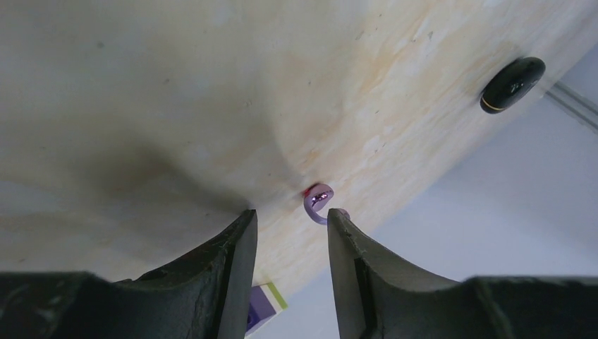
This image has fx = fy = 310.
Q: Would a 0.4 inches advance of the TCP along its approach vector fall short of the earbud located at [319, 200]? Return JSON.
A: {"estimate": true}
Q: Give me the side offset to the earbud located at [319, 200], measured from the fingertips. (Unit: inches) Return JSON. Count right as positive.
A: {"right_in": 0.6}
